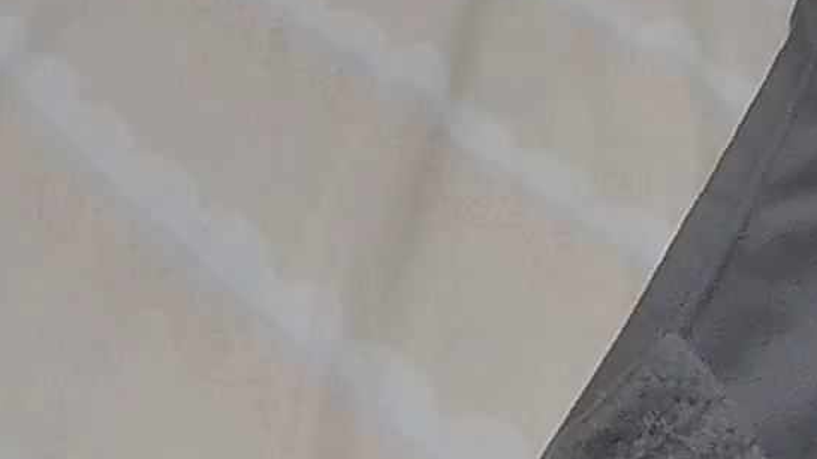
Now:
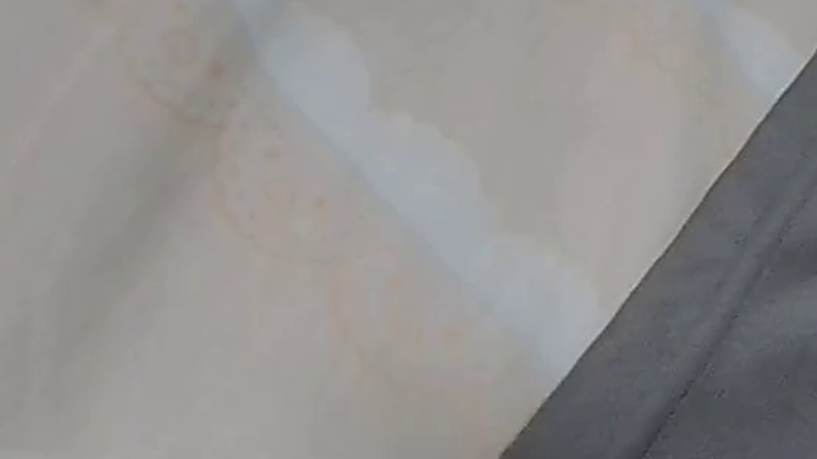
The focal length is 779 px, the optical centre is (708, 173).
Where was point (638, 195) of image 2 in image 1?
[677, 172]
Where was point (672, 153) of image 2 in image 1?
[691, 148]
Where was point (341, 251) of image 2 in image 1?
[523, 221]
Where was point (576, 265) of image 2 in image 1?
[652, 211]
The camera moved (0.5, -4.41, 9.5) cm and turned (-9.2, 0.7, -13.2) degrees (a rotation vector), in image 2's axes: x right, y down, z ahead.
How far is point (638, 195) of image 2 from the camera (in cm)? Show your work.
In image 1: (677, 172)
Lens distortion: small
Corrected for the turn = (677, 172) rotated by (9.2, -0.7, 13.2) degrees = (683, 39)
Parallax in y = 39 − 195 = -156 px
Pixels from centre = 39 − 173 = -134 px
Depth = (focal length × move down − pixels from centre × move ahead) / parallax = (779 × (-4.41) − (-134) × 9.5) / (-156) = (-3435.39 − (-1273)) / (-156) = -2162.39 / (-156) = 13.9 cm
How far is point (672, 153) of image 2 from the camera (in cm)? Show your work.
In image 1: (691, 148)
Lens distortion: small
Corrected for the turn = (691, 148) rotated by (9.2, -0.7, 13.2) degrees = (702, 18)
Parallax in y = 18 − 153 = -135 px
Pixels from centre = 18 − 173 = -155 px
Depth = (focal length × move down − pixels from centre × move ahead) / parallax = (779 × (-4.41) − (-155) × 9.5) / (-135) = (-3435.39 − (-1472.5)) / (-135) = -1962.89 / (-135) = 14.5 cm
